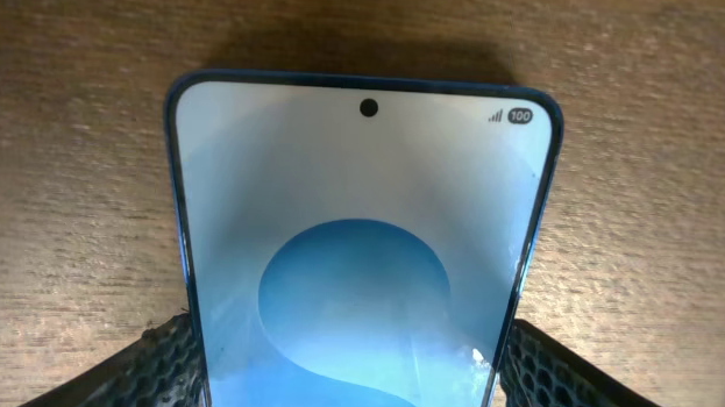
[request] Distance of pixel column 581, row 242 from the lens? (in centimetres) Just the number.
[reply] 9.7
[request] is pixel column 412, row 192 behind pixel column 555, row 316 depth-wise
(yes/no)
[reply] no
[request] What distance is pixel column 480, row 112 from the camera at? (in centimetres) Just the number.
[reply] 7.0
